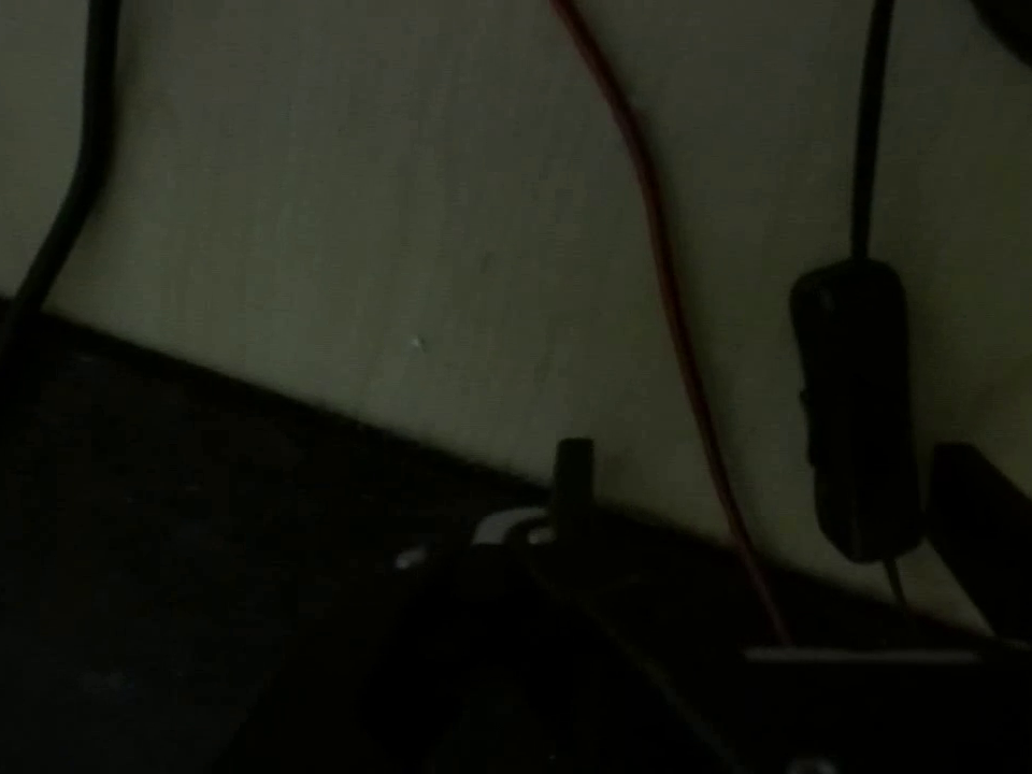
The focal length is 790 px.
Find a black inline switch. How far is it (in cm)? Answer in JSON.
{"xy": [846, 297], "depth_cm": 14.0}
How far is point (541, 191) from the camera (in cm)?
14.6
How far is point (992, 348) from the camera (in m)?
0.159
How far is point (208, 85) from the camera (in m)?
0.139
